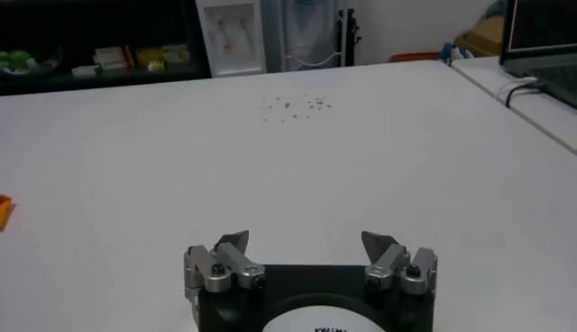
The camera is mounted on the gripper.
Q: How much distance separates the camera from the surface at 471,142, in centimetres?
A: 38.7 cm
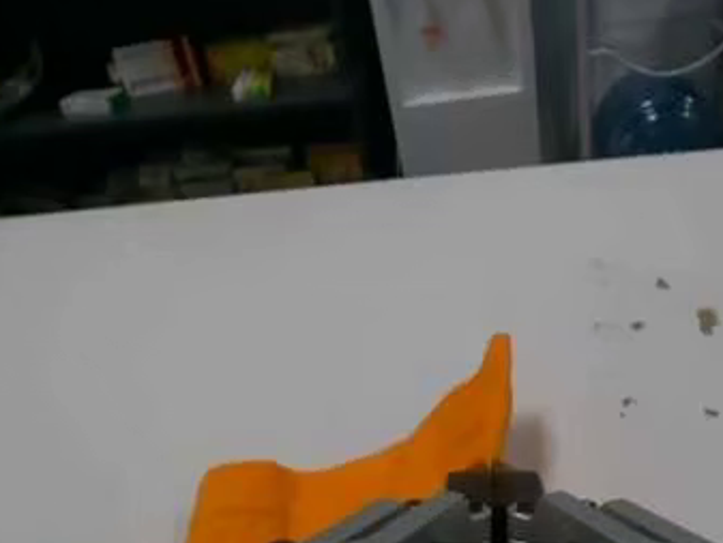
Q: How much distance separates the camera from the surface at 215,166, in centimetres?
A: 184.4 cm
